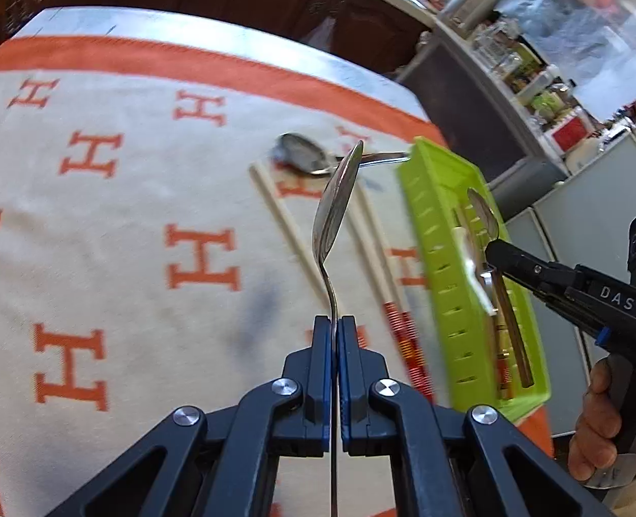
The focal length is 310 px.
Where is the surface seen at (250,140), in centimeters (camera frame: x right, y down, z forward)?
(-6.1, -10.4, 25.9)

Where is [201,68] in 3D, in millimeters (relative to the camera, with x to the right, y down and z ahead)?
(-127, -201, 273)

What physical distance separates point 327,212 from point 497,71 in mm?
1070

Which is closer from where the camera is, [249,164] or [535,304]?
[249,164]

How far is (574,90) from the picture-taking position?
24.33 inches

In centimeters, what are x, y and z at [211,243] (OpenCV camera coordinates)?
(-7.1, -1.0, 20.0)

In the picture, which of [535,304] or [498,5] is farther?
[498,5]

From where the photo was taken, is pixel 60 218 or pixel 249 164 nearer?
pixel 60 218

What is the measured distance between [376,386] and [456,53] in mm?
1023

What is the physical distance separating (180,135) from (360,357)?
22.4cm

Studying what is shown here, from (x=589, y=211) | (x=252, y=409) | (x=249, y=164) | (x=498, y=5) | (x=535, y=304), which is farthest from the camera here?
(x=498, y=5)

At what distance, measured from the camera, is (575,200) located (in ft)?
1.69

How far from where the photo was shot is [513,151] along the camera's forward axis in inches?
25.03

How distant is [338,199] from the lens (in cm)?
13.0

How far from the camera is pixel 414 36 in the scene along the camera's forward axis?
0.86 m

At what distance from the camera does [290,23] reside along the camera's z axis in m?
0.77

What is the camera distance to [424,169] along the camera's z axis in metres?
0.30

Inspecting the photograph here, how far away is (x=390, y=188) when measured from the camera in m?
0.32

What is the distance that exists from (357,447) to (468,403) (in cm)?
20.5

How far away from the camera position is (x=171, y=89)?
0.24 metres

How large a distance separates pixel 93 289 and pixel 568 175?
0.95m

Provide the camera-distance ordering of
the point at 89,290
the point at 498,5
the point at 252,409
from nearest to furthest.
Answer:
the point at 252,409
the point at 89,290
the point at 498,5

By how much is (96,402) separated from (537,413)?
17.31 inches
